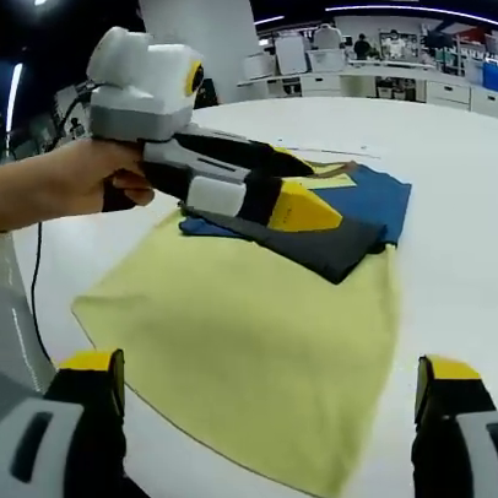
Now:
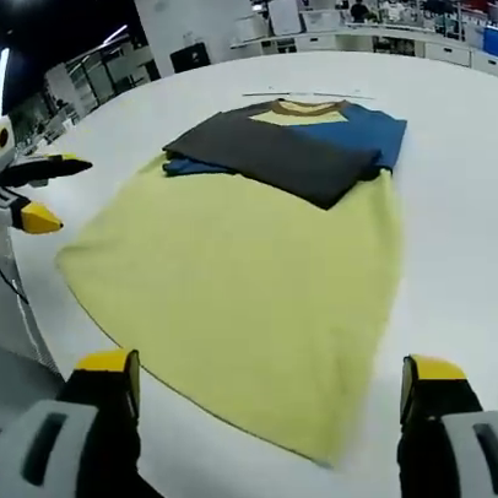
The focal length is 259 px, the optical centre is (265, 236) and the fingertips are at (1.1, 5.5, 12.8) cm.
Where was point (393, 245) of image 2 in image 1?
[395, 318]
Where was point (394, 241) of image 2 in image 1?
[396, 313]
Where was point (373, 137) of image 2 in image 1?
[380, 207]
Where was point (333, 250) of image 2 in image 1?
[341, 325]
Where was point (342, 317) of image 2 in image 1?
[347, 385]
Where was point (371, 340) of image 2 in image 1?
[371, 403]
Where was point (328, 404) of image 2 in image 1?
[332, 455]
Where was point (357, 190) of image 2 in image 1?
[365, 264]
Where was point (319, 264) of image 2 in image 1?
[328, 337]
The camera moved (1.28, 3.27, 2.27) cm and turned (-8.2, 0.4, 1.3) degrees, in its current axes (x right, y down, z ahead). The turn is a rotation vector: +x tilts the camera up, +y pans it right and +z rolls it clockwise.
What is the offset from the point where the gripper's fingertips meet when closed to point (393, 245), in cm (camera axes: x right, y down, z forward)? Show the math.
Same point in image 1: (395, 318)
Lens distortion: too large to triangulate
Estimated depth ~ 17.7 cm
Right of the camera ~ 9.5 cm
Down from the camera ~ 0.7 cm
From the fingertips = (right, down, depth) - fingertips = (9.5, 0.7, 17.7) - (1.1, 5.5, 12.8) = (8.4, -4.8, 4.9) cm
Between the fingers? no
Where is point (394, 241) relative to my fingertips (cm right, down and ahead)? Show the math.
Same point in image 1: (396, 313)
Lens distortion: too large to triangulate
Estimated depth ~ 17.9 cm
Right of the camera ~ 9.7 cm
Down from the camera ~ 0.4 cm
From the fingertips = (right, down, depth) - fingertips = (9.7, 0.4, 17.9) - (1.1, 5.5, 12.8) = (8.6, -5.1, 5.1) cm
Between the fingers? no
